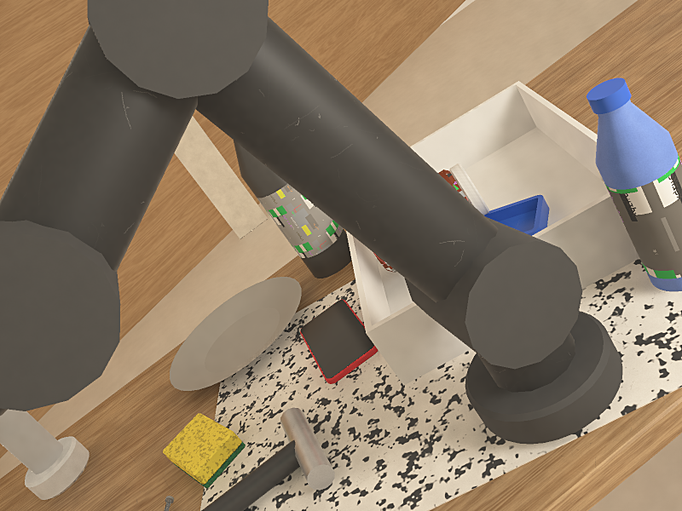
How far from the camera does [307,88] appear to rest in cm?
42.7

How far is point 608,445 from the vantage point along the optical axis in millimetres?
517

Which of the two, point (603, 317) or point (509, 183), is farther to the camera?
point (509, 183)

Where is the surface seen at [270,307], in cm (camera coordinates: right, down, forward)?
(-10.3, 7.6, 101.7)

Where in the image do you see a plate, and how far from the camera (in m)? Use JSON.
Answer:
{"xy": [235, 333], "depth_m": 1.014}

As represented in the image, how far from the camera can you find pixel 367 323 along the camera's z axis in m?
0.691

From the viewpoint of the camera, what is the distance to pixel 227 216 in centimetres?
391.2

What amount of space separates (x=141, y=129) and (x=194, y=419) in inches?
20.59

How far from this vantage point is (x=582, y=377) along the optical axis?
1.750 ft

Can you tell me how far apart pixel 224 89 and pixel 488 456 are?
361mm

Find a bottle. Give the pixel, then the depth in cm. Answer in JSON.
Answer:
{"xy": [641, 180], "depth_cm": 54.8}

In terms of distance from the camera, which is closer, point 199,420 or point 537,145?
point 199,420

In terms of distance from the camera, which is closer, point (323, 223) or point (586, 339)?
point (586, 339)

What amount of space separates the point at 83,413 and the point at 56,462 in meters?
2.487

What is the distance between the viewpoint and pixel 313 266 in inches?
39.49

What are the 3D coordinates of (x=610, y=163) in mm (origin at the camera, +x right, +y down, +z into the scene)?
(214, -73, 554)

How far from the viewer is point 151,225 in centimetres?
387.2

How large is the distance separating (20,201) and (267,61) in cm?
15.9

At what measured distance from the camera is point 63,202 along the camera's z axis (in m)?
0.374
